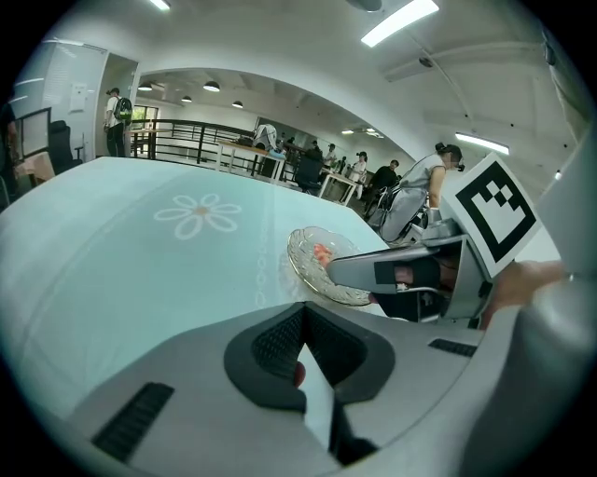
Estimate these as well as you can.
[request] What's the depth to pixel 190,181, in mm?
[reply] Approximately 300mm.
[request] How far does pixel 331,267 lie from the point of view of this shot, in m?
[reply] Close to 0.146m.
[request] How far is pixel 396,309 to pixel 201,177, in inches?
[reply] 19.6in
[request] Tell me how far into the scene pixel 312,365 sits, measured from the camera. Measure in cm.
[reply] The camera is 10.6cm from pixel 312,365.
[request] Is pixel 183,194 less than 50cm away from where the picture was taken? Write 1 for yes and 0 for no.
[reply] 1
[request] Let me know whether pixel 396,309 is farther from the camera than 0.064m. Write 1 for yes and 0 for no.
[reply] 1
